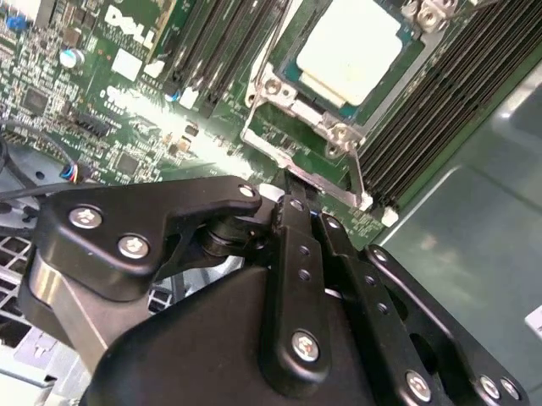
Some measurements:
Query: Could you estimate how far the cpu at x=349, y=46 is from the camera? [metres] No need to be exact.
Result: About 0.17 m.
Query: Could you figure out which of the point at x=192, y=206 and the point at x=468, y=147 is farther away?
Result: The point at x=468, y=147.
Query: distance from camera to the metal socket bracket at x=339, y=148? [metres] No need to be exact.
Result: About 0.20 m.
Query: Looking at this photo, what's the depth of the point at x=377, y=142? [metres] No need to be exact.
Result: About 0.20 m.
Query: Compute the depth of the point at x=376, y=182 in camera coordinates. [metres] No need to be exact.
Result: About 0.21 m.
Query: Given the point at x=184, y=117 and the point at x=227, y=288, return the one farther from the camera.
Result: The point at x=184, y=117.
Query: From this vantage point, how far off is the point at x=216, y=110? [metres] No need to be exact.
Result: About 0.19 m.
